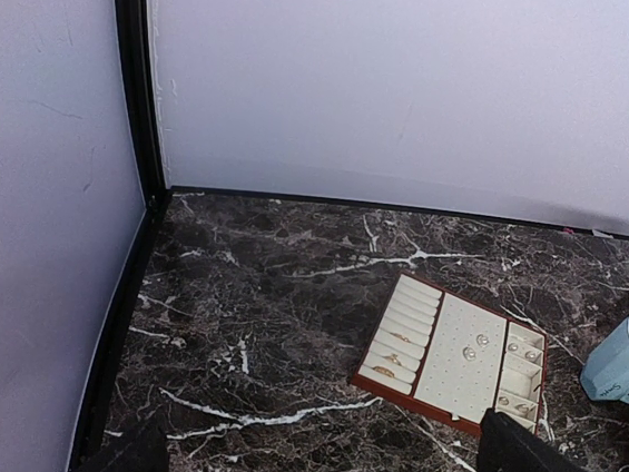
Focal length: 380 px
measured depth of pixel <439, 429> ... 34 centimeters
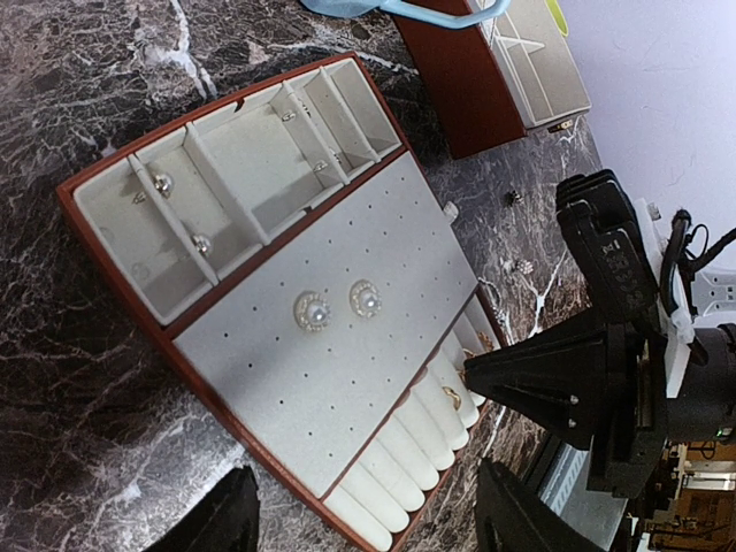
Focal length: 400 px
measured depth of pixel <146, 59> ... 14 centimeters
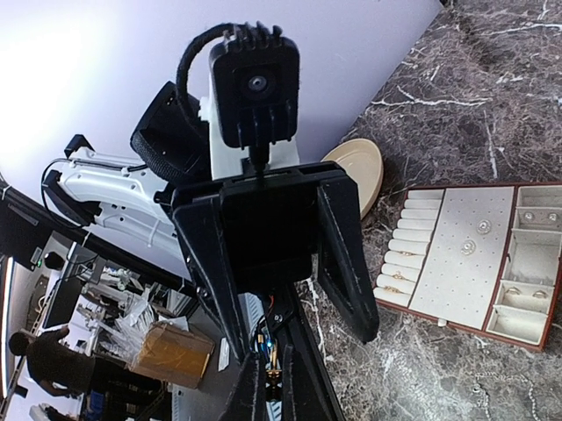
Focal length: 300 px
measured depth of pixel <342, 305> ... 14 centimeters
